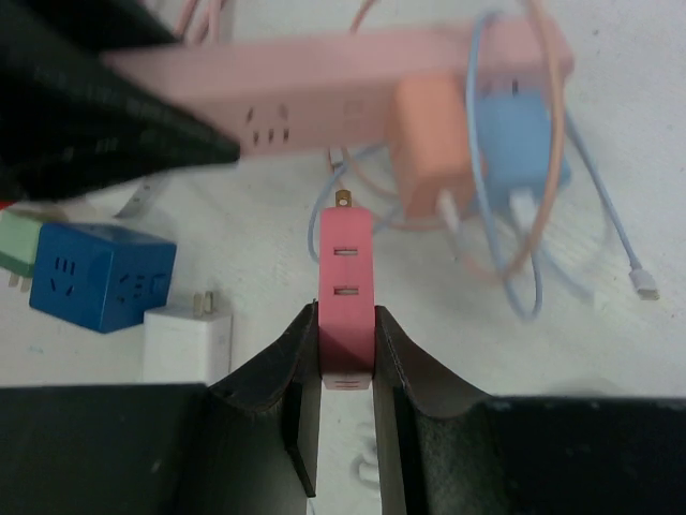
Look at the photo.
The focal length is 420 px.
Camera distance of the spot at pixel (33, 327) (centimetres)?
34.5 centimetres
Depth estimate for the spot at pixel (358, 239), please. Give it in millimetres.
129 millimetres
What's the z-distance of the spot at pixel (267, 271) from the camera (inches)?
11.4 inches
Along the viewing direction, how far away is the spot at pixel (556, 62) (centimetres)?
16.1 centimetres
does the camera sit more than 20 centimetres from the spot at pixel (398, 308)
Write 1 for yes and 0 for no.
1
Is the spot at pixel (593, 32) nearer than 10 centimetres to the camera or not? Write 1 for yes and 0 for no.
0
